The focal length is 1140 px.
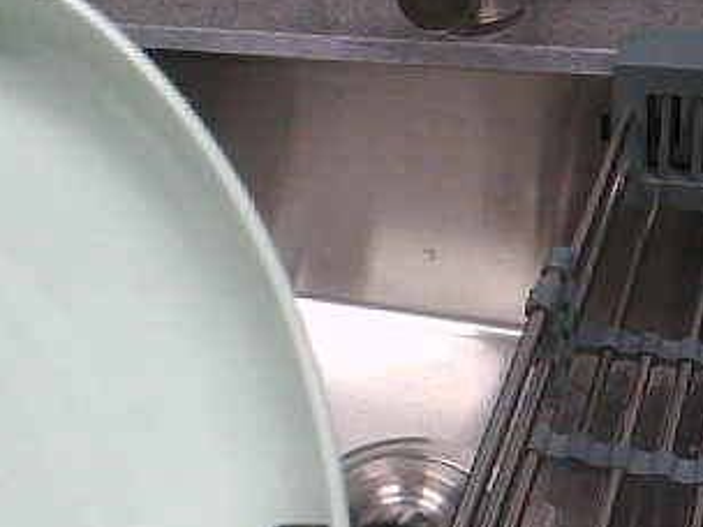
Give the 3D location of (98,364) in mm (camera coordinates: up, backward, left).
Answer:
(-15, -163, 36)

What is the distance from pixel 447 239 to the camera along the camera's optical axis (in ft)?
2.381

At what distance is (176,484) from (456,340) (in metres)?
0.603

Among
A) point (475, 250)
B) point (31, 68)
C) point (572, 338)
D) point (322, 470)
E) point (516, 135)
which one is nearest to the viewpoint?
point (322, 470)

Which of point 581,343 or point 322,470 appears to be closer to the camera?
point 322,470

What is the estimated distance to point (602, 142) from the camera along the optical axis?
64.3 centimetres

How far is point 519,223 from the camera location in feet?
2.282

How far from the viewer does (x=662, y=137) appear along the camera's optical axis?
2.015 ft

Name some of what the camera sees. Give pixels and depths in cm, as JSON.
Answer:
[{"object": "drain", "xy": [401, 488], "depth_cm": 67.1}]

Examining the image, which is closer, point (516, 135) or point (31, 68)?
point (31, 68)

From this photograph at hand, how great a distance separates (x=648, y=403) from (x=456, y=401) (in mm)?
212

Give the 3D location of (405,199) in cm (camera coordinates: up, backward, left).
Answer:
(3.9, -71.9, -3.4)

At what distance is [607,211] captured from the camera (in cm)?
58.1

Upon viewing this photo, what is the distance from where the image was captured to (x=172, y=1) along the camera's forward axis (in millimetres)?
743

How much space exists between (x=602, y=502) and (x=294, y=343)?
357 mm

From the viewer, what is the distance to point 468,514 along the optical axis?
0.418 metres

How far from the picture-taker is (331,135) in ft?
2.330

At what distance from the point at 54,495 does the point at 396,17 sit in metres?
0.556
